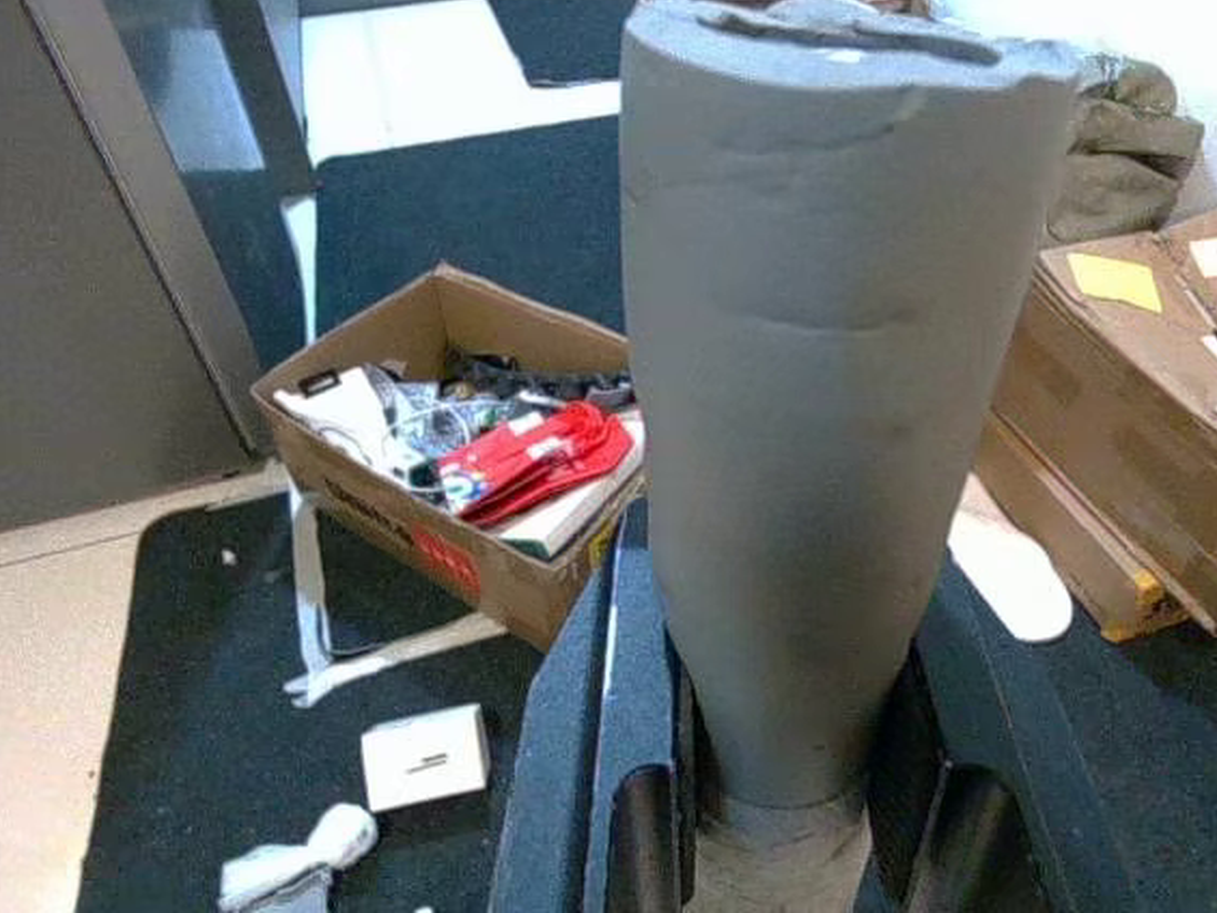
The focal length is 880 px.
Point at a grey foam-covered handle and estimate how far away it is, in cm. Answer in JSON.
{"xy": [808, 380], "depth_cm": 5.7}
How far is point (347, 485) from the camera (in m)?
0.967
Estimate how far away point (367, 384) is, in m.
1.070
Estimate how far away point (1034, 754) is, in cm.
6.9
